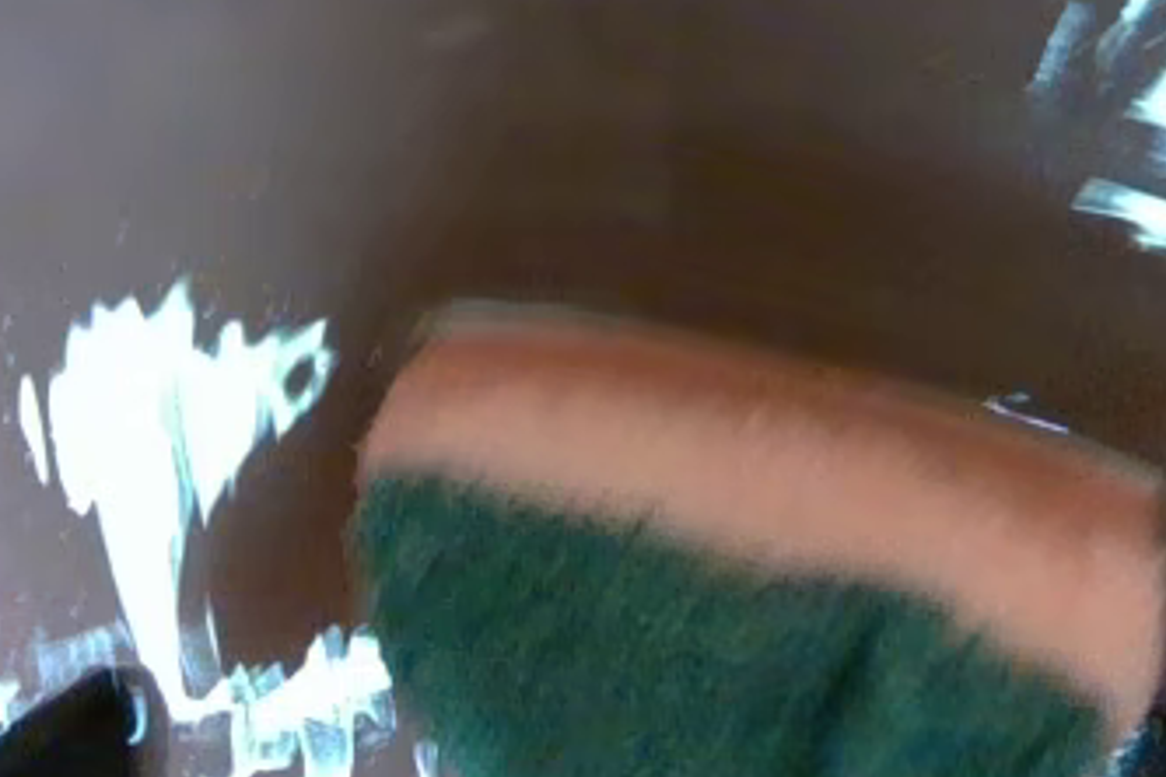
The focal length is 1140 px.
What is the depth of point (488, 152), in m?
0.09
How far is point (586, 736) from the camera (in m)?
0.08
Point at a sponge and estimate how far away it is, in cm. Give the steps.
Pixel: (772, 589)
Edge pixels: (383, 633), (1164, 633)
Apparent size = 1164 − 383 = 781 px
True size ≈ 5.3 cm
Distance from the camera = focal length × true size ÷ apparent size = 1140 × 5.3 ÷ 781 = 7.7 cm
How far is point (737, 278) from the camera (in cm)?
8.8
